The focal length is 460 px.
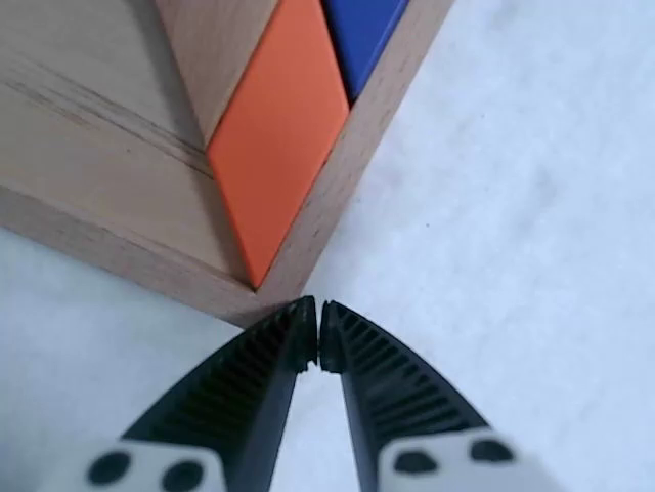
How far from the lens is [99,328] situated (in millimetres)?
120

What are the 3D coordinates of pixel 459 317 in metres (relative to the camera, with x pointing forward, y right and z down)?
(0.133, 0.039, 0.022)

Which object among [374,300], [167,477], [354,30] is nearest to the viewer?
[167,477]

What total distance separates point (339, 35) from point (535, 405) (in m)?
0.12

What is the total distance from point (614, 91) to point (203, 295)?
12.1 cm

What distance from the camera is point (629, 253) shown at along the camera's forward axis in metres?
0.14

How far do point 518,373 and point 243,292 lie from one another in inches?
3.38

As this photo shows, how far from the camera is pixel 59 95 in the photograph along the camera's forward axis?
10.6 cm

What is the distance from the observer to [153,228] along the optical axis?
11.3 cm

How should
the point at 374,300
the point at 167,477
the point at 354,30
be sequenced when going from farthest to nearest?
the point at 374,300 → the point at 354,30 → the point at 167,477

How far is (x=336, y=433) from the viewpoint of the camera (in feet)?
0.44

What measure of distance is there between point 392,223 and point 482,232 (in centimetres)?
2.6

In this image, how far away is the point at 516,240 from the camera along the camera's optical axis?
13.0cm

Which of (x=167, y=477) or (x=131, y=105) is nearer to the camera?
(x=167, y=477)

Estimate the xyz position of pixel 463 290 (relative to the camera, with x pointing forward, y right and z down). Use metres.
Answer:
(0.131, 0.040, 0.014)

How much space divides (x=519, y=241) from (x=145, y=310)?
0.10 meters

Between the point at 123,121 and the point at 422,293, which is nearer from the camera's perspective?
the point at 123,121

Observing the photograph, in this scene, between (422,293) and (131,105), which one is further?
(422,293)

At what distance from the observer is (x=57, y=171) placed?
0.358 ft

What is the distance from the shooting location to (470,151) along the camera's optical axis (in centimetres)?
12.3

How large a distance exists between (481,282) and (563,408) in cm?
5.1

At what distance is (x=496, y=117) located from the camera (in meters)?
0.12

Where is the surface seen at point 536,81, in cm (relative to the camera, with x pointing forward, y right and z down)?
(12.2, 5.6, -4.1)
